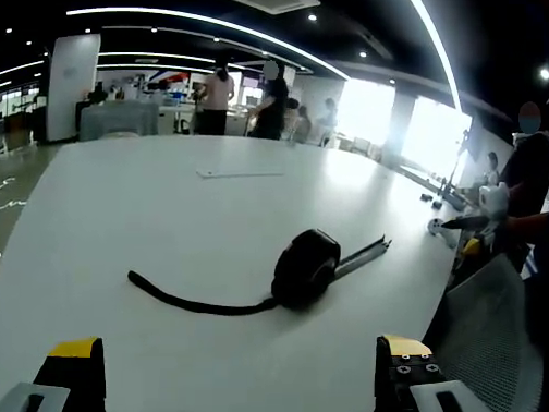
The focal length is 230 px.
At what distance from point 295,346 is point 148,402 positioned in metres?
0.157

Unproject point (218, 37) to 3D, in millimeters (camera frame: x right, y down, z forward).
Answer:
(-1159, -3960, 4221)

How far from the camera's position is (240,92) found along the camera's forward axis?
11.893 ft

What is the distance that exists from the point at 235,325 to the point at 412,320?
0.864 ft

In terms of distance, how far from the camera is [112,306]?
7.28 inches

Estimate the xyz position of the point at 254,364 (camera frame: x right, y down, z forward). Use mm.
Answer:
(-16, 148, 180)

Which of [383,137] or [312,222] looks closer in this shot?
[312,222]

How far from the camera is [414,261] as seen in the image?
444 millimetres

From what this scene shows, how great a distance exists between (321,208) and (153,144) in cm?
69.6

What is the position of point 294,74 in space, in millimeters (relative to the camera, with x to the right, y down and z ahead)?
(697, -4025, 6260)

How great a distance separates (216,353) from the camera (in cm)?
18.0

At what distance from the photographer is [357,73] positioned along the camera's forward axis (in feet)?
16.443

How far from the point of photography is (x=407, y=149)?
4.458 m

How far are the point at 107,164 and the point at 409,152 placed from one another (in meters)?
5.347

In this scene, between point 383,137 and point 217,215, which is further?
point 383,137

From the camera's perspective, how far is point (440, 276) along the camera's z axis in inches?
16.23

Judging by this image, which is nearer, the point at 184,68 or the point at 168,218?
the point at 168,218

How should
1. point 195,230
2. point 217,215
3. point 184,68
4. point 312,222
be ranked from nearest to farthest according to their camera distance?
point 195,230, point 217,215, point 312,222, point 184,68

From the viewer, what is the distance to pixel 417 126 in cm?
419.5

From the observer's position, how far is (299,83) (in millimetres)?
6422

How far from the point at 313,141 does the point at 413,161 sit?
95.28 inches

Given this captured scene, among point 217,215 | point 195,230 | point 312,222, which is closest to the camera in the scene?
point 195,230

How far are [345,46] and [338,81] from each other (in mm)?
1500
